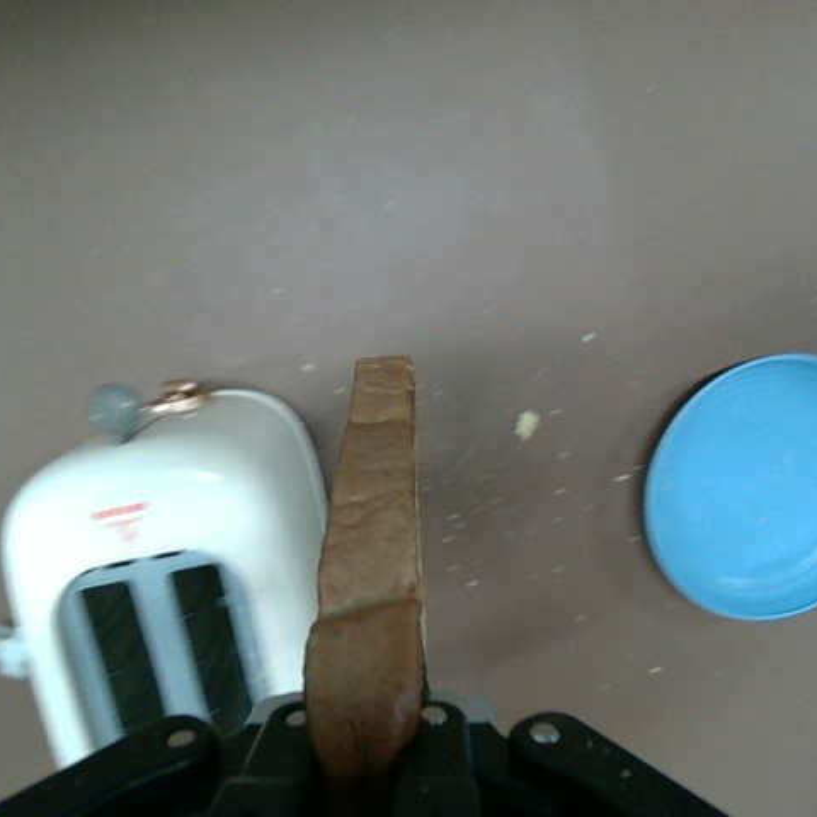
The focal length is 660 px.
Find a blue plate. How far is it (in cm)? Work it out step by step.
Location: (777, 484)
Edges: (776, 356), (776, 617)
Apparent span = 617 - 356 = 261 px
Actual span ~ 19.6 cm
Depth = focal length * actual span / apparent span = 660 * 19.6 / 261 = 49.6 cm
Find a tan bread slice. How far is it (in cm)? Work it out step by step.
Location: (365, 654)
Edges: (319, 585), (421, 585)
Apparent span = 421 - 319 = 102 px
Actual span ~ 1.9 cm
Depth = focal length * actual span / apparent span = 660 * 1.9 / 102 = 12.3 cm
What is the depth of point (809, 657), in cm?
52.5
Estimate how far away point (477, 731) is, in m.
0.120
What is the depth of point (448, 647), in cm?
49.3
